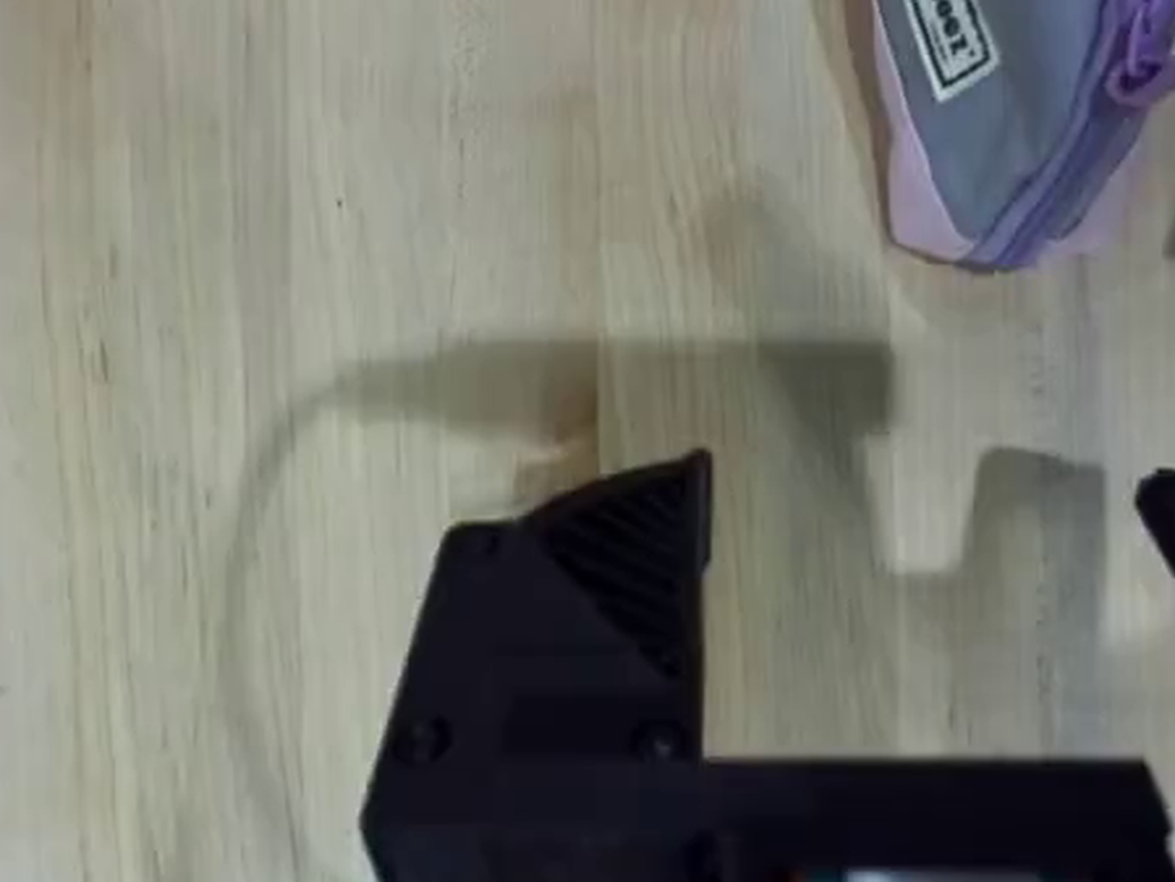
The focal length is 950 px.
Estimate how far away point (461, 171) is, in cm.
29.4
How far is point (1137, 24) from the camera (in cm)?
21.2
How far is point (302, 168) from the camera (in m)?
0.291
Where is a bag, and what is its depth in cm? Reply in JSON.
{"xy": [1032, 64], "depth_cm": 23.4}
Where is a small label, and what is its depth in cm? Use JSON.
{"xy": [951, 32], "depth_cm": 25.1}
